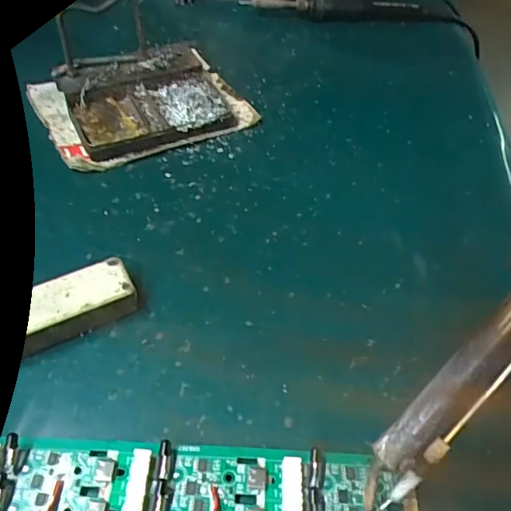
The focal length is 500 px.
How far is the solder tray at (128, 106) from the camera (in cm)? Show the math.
Endpoints: (25, 88), (259, 120)
Physical size: about 18.1 cm
Size in the image = sqrt((259 - 25)^2 + (120 - 88)^2) = 236 px
Depth = focal length * physical size / size in the image = 500 * 18.1 / 236 = 38.3 cm
